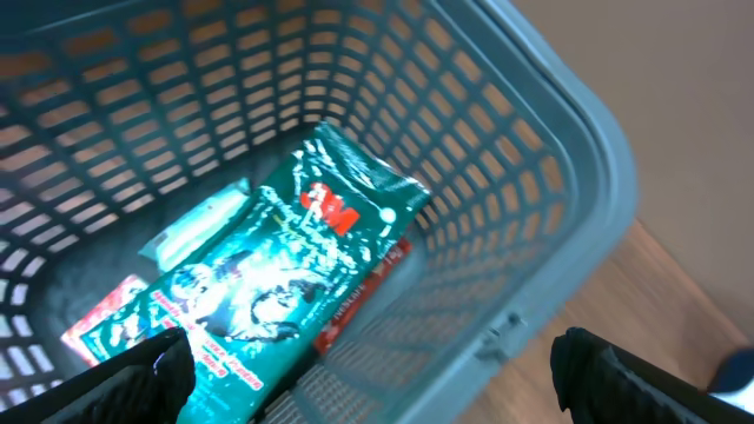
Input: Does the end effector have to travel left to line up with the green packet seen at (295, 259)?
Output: yes
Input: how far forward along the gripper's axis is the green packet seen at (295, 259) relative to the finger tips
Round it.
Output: It's 22 cm.
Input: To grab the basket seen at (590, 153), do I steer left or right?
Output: Right, judging by the image.
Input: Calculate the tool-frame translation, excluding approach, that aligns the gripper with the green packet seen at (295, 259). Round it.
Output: Move 7 cm to the left and 12 cm down.
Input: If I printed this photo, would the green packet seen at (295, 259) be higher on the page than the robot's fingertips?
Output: Yes.
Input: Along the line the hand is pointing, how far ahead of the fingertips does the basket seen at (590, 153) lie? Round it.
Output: Approximately 18 cm.
